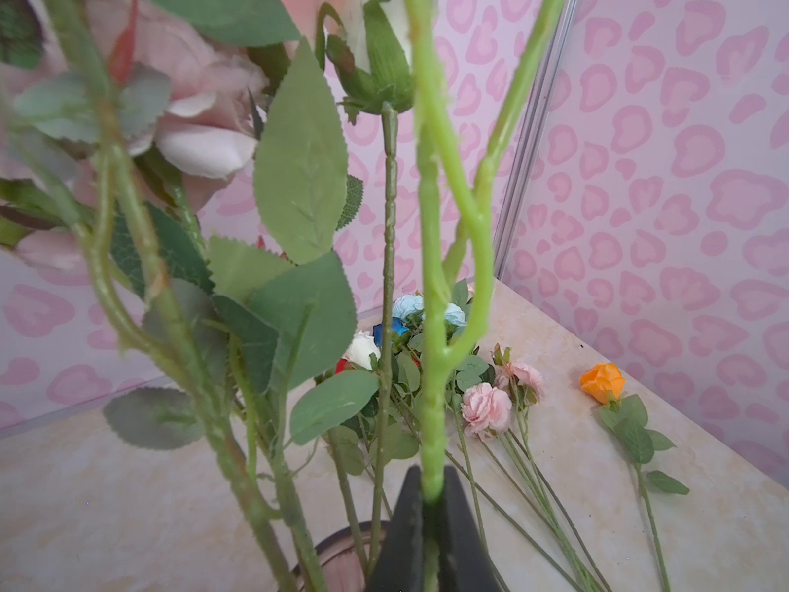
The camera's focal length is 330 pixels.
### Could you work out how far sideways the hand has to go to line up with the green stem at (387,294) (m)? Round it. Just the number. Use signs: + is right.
-0.02

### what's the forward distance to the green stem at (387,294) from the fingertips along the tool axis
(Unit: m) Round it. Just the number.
0.08

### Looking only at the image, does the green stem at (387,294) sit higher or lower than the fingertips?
higher

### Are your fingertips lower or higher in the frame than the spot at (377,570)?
higher

